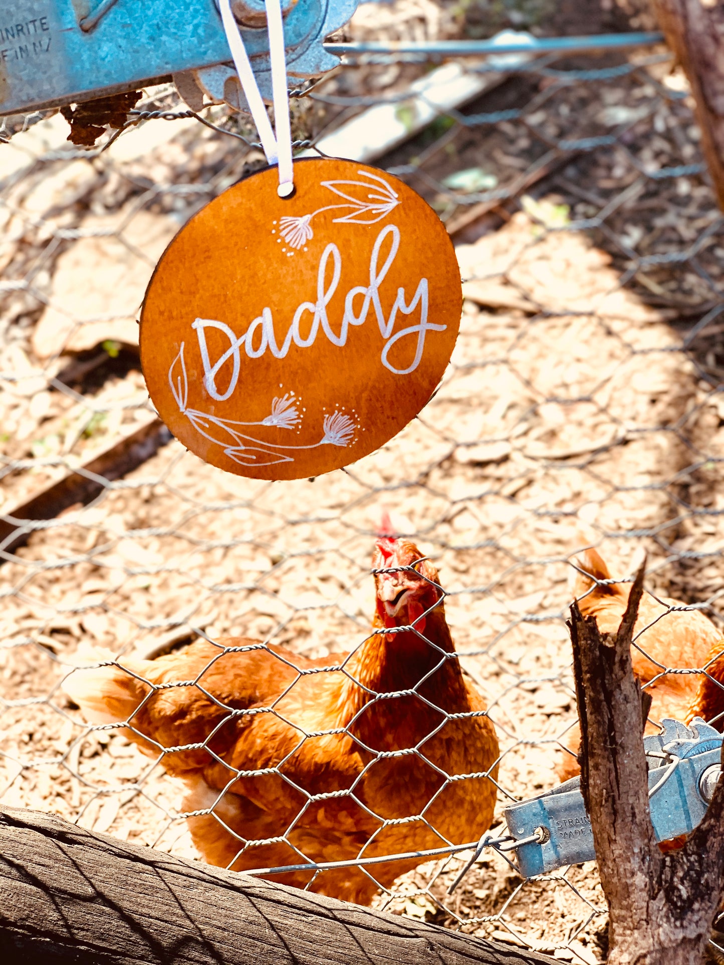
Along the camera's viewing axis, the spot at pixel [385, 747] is 96 centimeters out.
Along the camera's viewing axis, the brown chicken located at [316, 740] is 99 centimeters out.
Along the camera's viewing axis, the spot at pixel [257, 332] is 71 centimeters out.
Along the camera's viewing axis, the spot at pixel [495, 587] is 132 centimeters out.
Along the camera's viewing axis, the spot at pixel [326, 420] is 73 centimeters out.
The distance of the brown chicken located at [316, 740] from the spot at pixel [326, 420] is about 34 centimeters.
